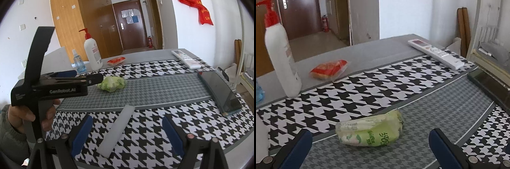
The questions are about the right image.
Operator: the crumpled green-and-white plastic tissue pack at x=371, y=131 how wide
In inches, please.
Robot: about 1.5 inches
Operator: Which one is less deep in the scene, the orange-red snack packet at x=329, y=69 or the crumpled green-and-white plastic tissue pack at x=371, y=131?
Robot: the crumpled green-and-white plastic tissue pack
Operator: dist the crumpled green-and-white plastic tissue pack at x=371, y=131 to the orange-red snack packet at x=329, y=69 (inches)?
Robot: about 7.3 inches
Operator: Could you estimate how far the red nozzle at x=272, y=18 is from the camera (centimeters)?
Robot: about 17.8 centimeters
